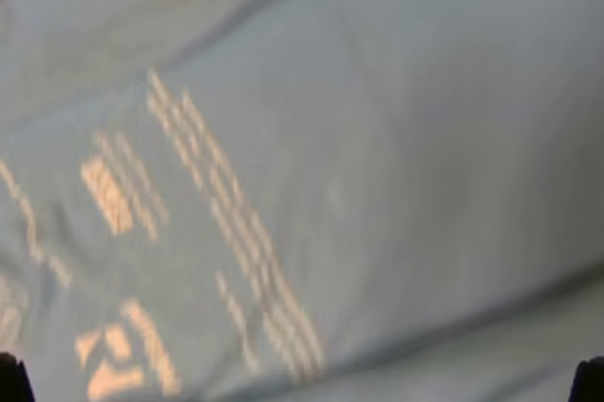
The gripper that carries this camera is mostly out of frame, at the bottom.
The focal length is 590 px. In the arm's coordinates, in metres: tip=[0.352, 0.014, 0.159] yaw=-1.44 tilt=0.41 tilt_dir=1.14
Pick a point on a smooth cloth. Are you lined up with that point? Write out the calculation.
Smooth cloth: pixel (450, 122)
Where the gripper would land: (438, 178)
Error right in the picture ≈ 0.004 m
Error up in the picture ≈ 0.024 m
Picture right, in the arm's axes = (cos(yaw), sin(yaw)) = (cos(-1.44), sin(-1.44)) = (0.130, -0.991)
Picture up, in the arm's axes = (-sin(yaw), cos(yaw)) = (0.991, 0.130)
Move = error right × picture right + error up × picture up = 0.004 × (0.130, -0.991) + 0.024 × (0.991, 0.130) = (0.024, -0.001) m
Target = tip + move = (0.352, 0.014) + (0.024, -0.001) = (0.376, 0.013) m
Distance to move = √(0.024² + (-0.001)²) = 0.024 m
Lined up (within 0.02 m)? 0.024 ≥ 0.02, so no
